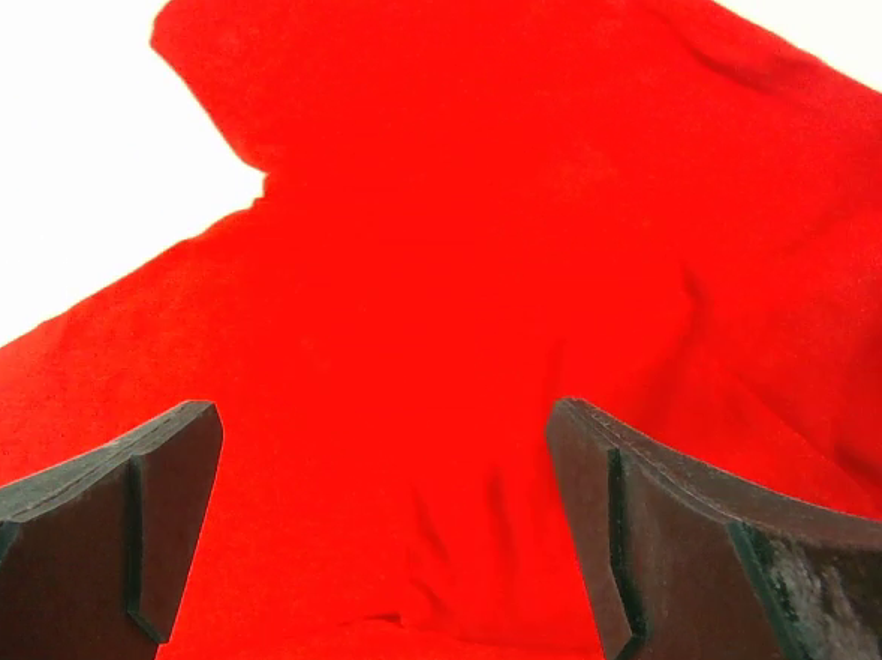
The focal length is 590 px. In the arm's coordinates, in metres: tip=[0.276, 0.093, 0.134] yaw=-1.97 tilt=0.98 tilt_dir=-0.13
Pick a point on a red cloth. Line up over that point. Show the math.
Red cloth: at (547, 189)
Spot straight below the gripper: (492, 396)
Error right in the image ≈ 0.027 m
Error up in the image ≈ 0.088 m
Image right, in the arm's axes = (cos(yaw), sin(yaw)) = (cos(-1.97), sin(-1.97)) = (-0.389, -0.921)
Image up, in the arm's axes = (-sin(yaw), cos(yaw)) = (0.921, -0.389)
Move = error right * image right + error up * image up = 0.027 * (-0.389, -0.921) + 0.088 * (0.921, -0.389) = (0.071, -0.059) m
New position = tip + move = (0.276, 0.093) + (0.071, -0.059) = (0.347, 0.034) m
Distance to move = sqrt(0.071^2 + (-0.059)^2) = 0.092 m
Lined up already (within 0.02 m)? 0.092 >= 0.02, so no
